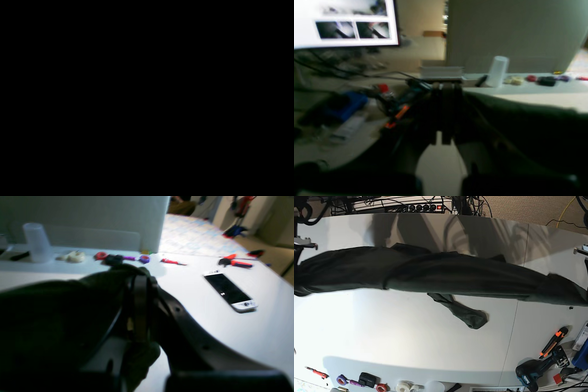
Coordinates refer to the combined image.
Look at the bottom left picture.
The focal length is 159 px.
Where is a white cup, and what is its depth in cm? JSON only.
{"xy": [36, 242], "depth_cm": 57.6}
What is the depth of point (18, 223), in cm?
64.5
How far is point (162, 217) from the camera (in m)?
0.717
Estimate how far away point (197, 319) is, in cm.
50.1
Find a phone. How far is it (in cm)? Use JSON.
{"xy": [229, 291], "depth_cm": 62.7}
